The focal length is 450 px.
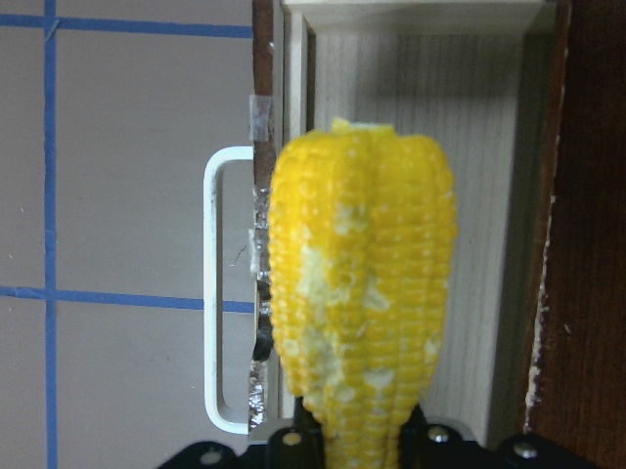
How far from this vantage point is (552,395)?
0.652 ft

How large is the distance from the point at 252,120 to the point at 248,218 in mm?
204

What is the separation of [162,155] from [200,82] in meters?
0.071

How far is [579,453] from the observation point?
202 mm

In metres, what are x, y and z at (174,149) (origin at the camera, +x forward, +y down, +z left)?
(0.394, -0.076, 0.122)

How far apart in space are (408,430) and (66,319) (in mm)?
396

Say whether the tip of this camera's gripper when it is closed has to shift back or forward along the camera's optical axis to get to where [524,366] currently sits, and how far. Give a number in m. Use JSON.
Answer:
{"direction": "forward", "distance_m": 0.043}

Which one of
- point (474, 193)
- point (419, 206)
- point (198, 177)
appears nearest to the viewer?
point (419, 206)

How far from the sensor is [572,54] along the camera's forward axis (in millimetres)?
182

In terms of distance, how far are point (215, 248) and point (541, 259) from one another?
16.5cm

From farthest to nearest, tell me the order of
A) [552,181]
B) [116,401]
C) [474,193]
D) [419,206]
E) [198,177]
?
1. [116,401]
2. [198,177]
3. [474,193]
4. [552,181]
5. [419,206]

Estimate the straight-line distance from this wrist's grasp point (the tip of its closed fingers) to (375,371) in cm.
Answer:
5.6

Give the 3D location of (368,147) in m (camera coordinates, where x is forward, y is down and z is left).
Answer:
(0.107, -0.021, -0.012)

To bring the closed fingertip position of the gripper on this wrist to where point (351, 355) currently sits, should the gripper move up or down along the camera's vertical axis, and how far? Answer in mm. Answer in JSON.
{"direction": "up", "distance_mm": 29}

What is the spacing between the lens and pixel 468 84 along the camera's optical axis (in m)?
0.264

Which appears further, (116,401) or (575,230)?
(116,401)

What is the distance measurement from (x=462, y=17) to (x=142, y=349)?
37.1 centimetres

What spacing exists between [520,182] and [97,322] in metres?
0.372

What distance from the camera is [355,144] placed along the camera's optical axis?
0.347ft

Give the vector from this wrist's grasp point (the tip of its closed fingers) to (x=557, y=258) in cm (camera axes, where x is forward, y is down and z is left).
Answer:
(3.2, -4.8, -9.0)

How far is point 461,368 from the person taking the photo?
288 mm

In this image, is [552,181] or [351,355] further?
[552,181]

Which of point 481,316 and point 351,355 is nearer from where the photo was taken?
point 351,355

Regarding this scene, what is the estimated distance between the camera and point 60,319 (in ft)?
1.368

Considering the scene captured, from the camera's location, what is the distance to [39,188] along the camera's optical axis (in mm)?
401

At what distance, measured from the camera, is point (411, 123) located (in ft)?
0.883

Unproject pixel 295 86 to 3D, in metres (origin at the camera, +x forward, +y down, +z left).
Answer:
(0.230, -0.076, 0.010)
